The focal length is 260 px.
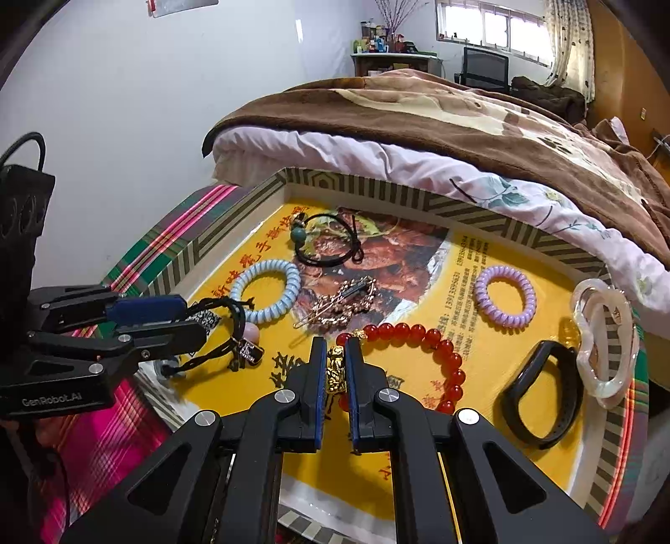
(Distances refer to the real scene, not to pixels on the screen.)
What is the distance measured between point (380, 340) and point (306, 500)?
10.2cm

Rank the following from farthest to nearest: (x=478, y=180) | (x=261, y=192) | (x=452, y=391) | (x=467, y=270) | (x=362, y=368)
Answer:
(x=478, y=180)
(x=261, y=192)
(x=467, y=270)
(x=452, y=391)
(x=362, y=368)

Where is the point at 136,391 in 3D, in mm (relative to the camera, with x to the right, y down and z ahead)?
(-149, 84, 140)

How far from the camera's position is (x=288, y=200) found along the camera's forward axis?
0.869ft

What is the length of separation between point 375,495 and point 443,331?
0.339 feet

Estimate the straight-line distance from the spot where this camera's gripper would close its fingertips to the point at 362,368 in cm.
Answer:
3.5

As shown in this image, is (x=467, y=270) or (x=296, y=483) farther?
(x=467, y=270)

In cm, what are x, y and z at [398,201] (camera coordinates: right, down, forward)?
(5.8, -6.9, 21.4)

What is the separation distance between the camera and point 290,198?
0.265 meters

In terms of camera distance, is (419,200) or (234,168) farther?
(234,168)

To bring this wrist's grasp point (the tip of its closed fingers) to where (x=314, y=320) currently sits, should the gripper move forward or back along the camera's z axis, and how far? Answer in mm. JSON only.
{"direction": "forward", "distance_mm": 34}

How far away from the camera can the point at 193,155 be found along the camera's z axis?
1113 millimetres

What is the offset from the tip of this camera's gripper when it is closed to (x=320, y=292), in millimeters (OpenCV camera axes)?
(-10, -29, 48)

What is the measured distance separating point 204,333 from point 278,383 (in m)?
0.051

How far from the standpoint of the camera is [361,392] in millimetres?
82

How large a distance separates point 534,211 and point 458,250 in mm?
273

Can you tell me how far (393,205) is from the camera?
220 mm

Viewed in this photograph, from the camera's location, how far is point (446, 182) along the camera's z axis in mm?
385

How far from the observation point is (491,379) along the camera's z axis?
4.81 inches

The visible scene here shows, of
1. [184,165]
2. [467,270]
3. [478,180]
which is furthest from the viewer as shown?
[184,165]

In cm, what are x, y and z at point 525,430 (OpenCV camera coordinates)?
(10.1, 7.8, 8.9)

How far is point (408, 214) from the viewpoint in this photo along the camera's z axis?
0.711ft

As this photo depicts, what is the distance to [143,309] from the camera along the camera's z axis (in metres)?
0.135

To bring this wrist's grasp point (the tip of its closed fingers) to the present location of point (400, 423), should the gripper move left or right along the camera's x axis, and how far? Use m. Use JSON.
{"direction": "right", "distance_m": 0.019}

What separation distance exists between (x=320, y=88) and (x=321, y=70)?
126.4 cm

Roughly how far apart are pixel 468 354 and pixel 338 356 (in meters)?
0.081

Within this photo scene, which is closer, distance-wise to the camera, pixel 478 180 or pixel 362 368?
pixel 362 368
